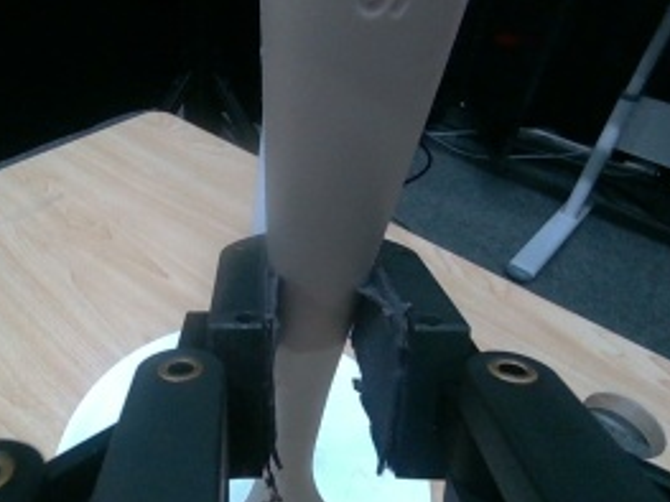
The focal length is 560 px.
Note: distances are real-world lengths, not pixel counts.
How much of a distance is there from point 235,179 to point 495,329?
28.1cm

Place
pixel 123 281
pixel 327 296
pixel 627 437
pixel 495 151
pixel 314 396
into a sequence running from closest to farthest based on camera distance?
pixel 327 296 → pixel 314 396 → pixel 627 437 → pixel 123 281 → pixel 495 151

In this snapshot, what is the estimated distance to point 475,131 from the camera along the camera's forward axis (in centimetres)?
212.9

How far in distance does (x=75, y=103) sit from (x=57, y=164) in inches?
43.06

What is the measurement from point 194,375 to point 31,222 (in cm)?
46.3

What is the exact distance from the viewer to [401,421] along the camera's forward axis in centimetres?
8.1

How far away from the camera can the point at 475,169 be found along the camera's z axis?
1960mm

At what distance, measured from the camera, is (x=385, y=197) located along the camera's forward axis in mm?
78

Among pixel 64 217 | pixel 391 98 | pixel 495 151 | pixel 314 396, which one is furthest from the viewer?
pixel 495 151

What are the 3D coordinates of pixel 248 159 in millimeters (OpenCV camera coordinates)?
(-94, -98, 588)

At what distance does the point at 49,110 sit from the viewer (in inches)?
55.83

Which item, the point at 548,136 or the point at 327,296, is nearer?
the point at 327,296

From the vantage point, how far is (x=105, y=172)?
534mm

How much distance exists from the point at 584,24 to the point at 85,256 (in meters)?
1.901

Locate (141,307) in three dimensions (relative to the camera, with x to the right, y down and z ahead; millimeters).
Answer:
(-146, 42, 402)

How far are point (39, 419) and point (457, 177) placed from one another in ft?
5.664

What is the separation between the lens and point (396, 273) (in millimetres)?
92

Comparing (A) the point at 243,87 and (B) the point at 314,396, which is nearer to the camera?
(B) the point at 314,396

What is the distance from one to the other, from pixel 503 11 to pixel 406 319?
2072 millimetres

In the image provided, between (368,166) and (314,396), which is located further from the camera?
(314,396)

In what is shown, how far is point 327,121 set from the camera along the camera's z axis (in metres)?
0.067

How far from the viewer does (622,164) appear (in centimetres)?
205.3

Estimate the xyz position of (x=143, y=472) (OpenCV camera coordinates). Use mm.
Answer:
(-19, 22, 52)
